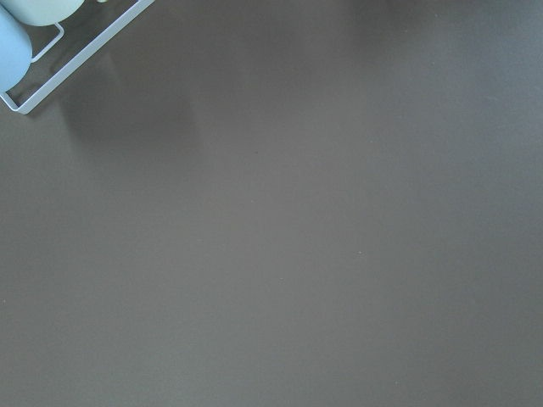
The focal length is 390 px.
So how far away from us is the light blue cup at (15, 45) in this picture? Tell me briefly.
0.286 meters.
